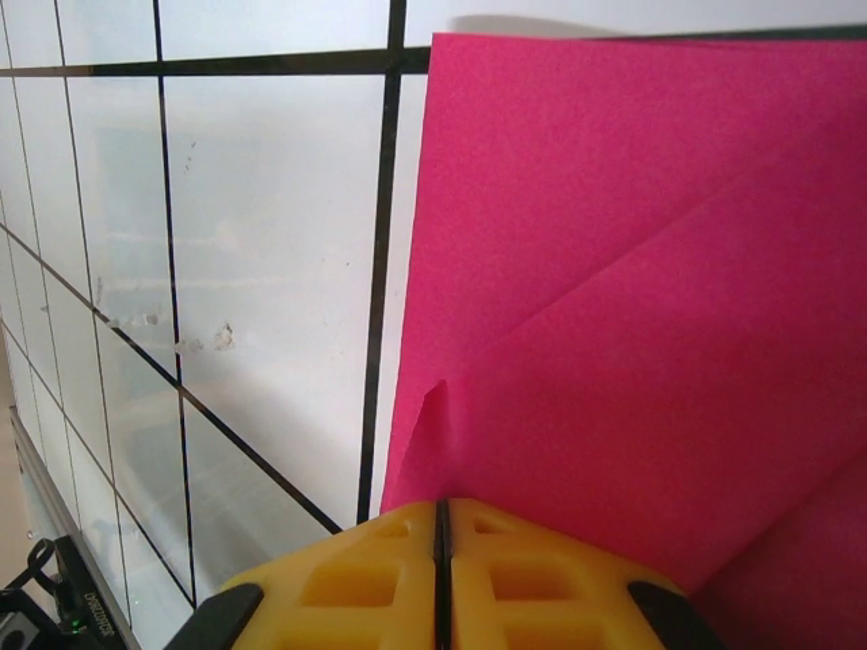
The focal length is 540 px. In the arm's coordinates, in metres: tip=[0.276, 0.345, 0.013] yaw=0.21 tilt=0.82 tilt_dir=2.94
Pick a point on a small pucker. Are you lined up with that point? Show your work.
Small pucker: pixel (434, 406)
Spot straight below the gripper: (455, 522)
Error right in the picture: about -0.001 m
Error up in the picture: about 0.022 m
Picture right, in the arm's axes = (cos(yaw), sin(yaw)) = (cos(0.21), sin(0.21)) = (0.978, 0.208)
Picture up, in the arm's axes = (-sin(yaw), cos(yaw)) = (-0.208, 0.978)
Move = error right * picture right + error up * picture up = -0.001 * (0.978, 0.208) + 0.022 * (-0.208, 0.978) = (-0.006, 0.021) m
Target = tip + move = (0.276, 0.345) + (-0.006, 0.021) = (0.270, 0.366) m
Distance to move = sqrt((-0.006)^2 + 0.021^2) = 0.022 m
Lined up (within 0.02 m)? 0.022 >= 0.02, so no
